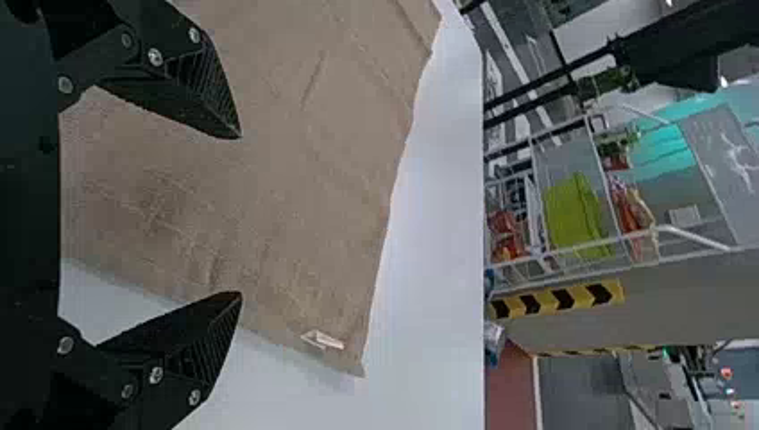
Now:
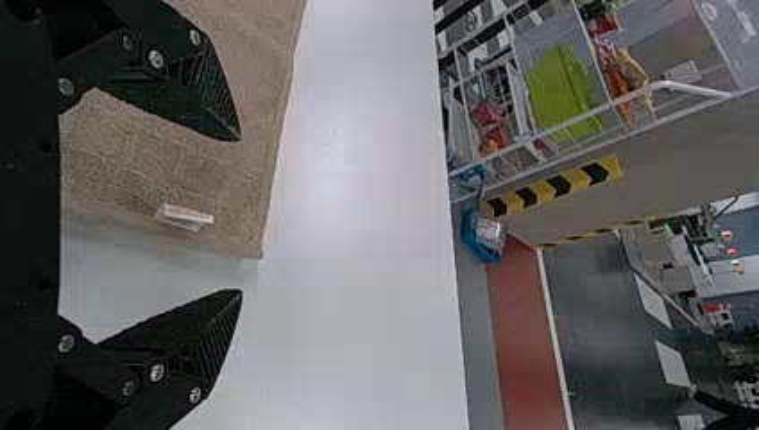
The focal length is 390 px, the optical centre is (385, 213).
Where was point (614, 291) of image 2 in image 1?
[608, 415]
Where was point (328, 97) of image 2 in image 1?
[409, 235]
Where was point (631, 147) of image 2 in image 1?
[634, 276]
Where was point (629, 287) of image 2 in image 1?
[623, 413]
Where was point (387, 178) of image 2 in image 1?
[442, 304]
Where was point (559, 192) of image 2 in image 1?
[562, 305]
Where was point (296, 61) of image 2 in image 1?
[392, 206]
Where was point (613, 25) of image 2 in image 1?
[625, 166]
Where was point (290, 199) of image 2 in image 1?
[380, 322]
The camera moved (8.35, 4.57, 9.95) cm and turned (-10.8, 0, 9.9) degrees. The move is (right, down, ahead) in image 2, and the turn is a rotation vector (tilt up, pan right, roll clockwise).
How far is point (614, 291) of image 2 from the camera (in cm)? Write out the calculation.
Same point in image 1: (608, 415)
Lens distortion: small
With the camera's turn undone = (608, 415) rotated by (10.8, 0, -9.9) degrees = (617, 292)
Shift in x = 617 - 614 = 3 px, too small to triangulate
Depth by eye ≈ 456.1 cm
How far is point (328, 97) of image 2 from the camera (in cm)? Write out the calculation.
Same point in image 1: (409, 235)
Lens distortion: small
With the camera's turn undone = (409, 235) rotated by (10.8, 0, -9.9) degrees = (406, 157)
Shift in x = 406 - 328 = 78 px
Pixels from centre = 406 - 385 = 21 px
Depth = (focal length × move right - pixels from centre × move ahead) / shift = (390 × 8.35 - 21 × 9.95) / 78 = (3256.5 - 208.95) / 78 = 3047.55 / 78 = 39.1 cm
